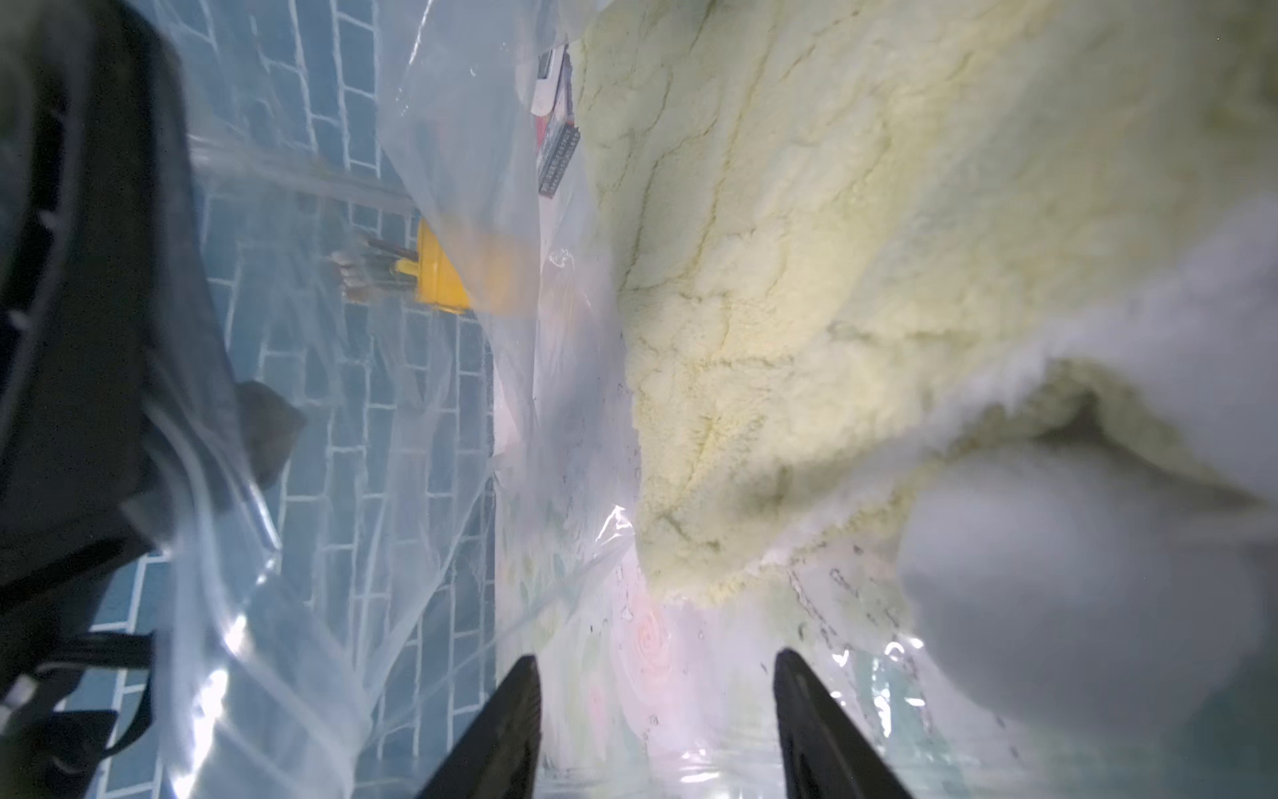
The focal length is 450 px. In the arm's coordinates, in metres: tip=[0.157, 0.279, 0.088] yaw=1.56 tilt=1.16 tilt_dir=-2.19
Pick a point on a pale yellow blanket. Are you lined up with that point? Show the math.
Pale yellow blanket: at (829, 243)
Going straight down, the gripper lands at: (883, 611)
Gap right in the picture ≈ -0.008 m
Gap up in the picture ≈ 0.105 m
Picture right, in the arm's axes = (cos(yaw), sin(yaw)) = (cos(1.56), sin(1.56)) = (0.011, 1.000)
Picture up, in the arm's axes = (-sin(yaw), cos(yaw)) = (-1.000, 0.011)
Move = gap right · picture right + gap up · picture up = -0.008 · (0.011, 1.000) + 0.105 · (-1.000, 0.011) = (-0.105, -0.007) m
Goal = tip + move = (0.157, 0.279) + (-0.105, -0.007) = (0.052, 0.272) m
Length of the move = √((-0.105)² + (-0.007)²) = 0.105 m
Lined up (within 0.02 m)? 0.105 ≥ 0.02, so no
